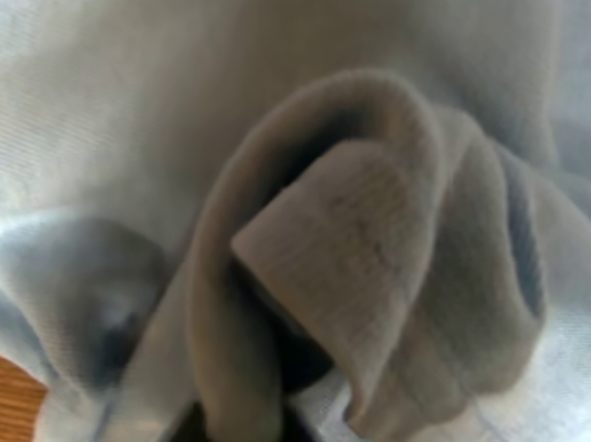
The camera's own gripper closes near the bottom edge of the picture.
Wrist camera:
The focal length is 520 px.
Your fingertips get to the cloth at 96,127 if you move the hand 2.8 cm left, 4.8 cm up and 3.0 cm forward.
